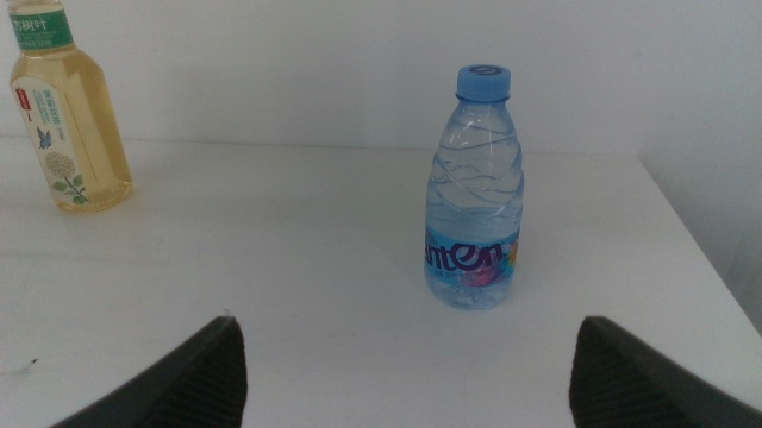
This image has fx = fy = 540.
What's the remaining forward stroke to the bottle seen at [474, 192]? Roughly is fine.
~22 centimetres
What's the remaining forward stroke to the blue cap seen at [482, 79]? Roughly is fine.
~22 centimetres
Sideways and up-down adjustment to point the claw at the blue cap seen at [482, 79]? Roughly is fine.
5 centimetres right; 4 centimetres up
